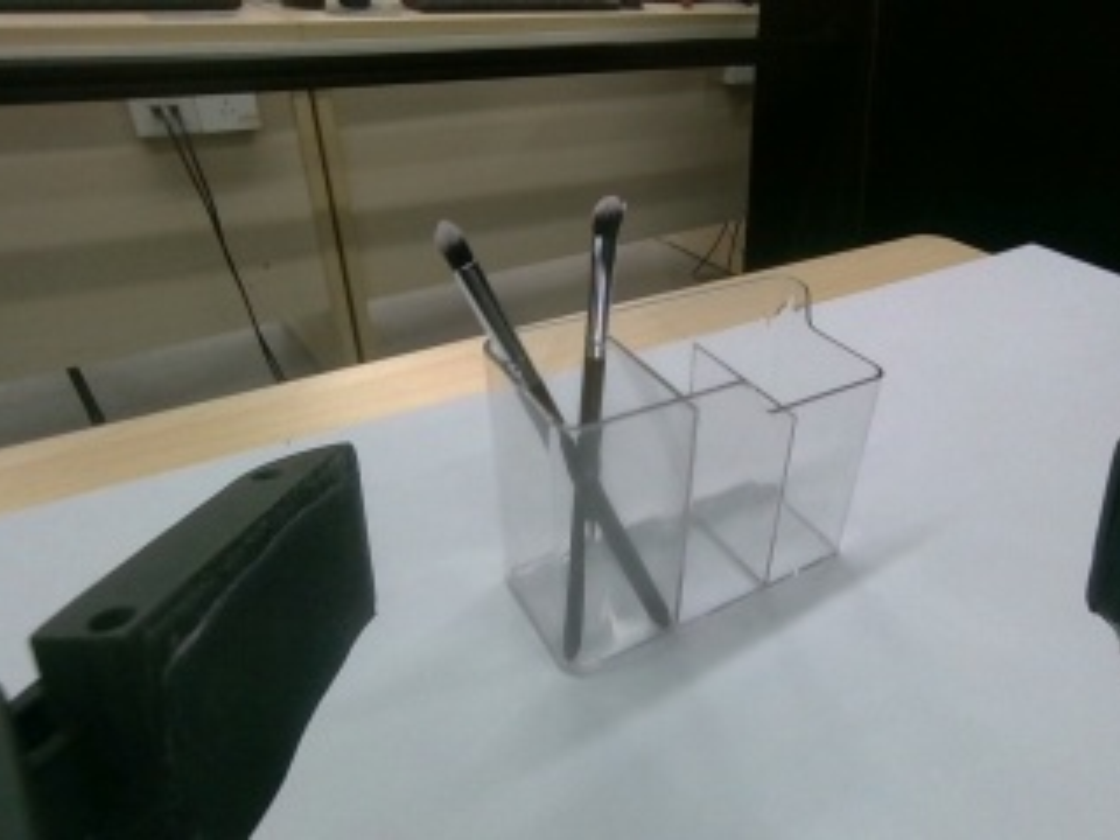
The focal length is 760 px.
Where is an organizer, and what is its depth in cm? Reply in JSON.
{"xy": [708, 474], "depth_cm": 24.0}
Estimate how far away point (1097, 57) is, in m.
1.065
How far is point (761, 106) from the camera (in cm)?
134.5
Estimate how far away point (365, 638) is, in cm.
26.5
